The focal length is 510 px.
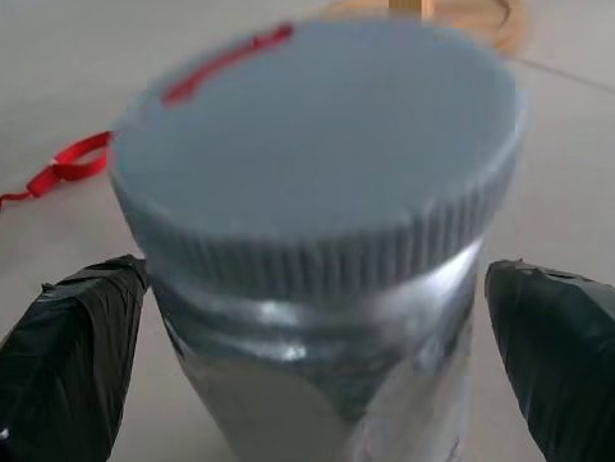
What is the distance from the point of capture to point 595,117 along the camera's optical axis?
0.238 meters

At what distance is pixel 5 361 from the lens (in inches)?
2.31

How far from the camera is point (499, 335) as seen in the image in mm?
92

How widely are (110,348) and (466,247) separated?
5.6 cm

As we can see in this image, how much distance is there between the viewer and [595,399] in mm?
69

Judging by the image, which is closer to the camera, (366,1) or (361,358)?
(361,358)

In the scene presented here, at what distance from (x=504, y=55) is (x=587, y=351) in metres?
0.248

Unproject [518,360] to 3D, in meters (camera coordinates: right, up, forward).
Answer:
(0.035, -0.021, 0.086)

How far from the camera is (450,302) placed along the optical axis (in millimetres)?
77

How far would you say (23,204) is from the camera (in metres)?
0.244

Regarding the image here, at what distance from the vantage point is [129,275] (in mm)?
86

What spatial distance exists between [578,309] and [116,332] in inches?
2.73

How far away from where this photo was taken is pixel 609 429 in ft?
0.222

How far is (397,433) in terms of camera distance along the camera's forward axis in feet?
0.258

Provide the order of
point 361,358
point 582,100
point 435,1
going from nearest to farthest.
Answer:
point 361,358 < point 582,100 < point 435,1

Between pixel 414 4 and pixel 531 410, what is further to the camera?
pixel 414 4

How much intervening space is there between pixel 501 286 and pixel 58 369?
0.072 m

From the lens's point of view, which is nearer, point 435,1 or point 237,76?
point 237,76

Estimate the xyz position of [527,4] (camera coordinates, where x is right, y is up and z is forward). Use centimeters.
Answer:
(14.0, 14.5, 33.3)

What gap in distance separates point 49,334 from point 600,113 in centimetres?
25.1

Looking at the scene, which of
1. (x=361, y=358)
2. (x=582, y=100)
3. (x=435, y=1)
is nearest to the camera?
(x=361, y=358)

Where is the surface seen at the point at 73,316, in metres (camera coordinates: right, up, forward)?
(-0.033, -0.012, 0.067)
